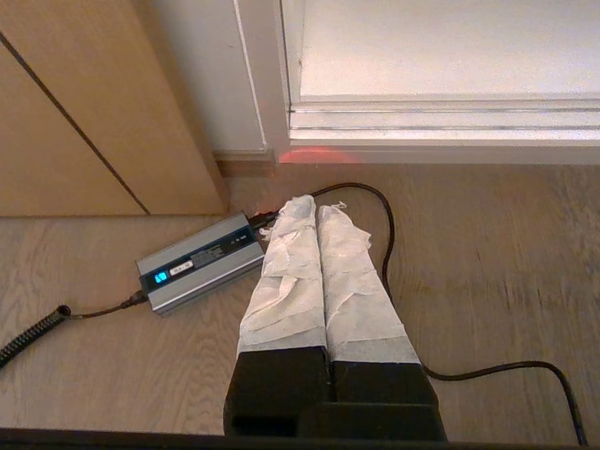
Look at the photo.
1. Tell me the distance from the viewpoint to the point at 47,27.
Looks like 41.8 cm.
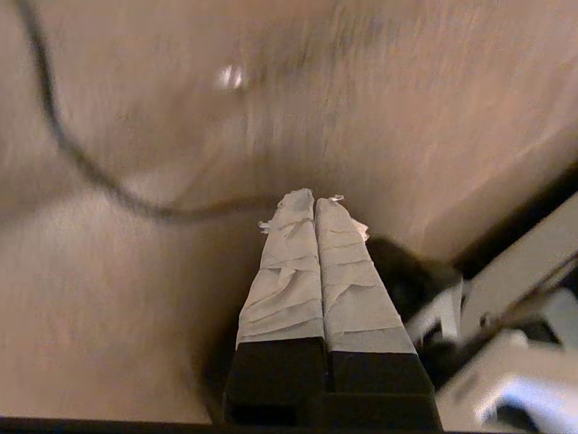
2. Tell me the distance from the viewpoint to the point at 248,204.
Looks like 64.0 cm.
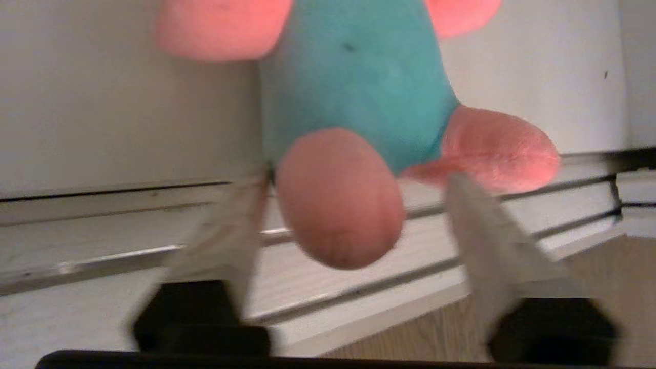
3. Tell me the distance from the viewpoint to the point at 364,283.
Looks like 22.8 cm.
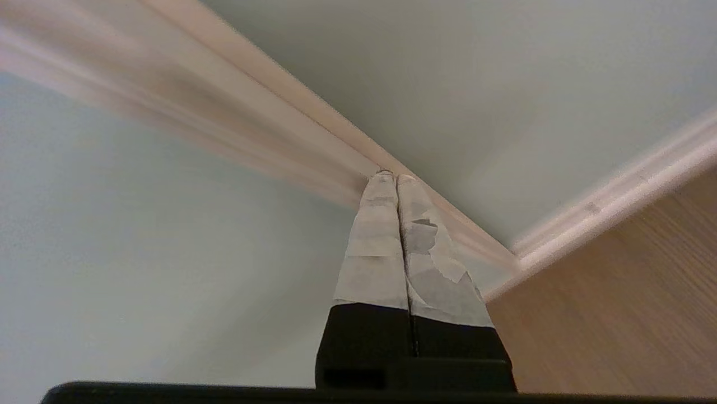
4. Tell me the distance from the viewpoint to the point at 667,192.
Looks like 64.4 cm.
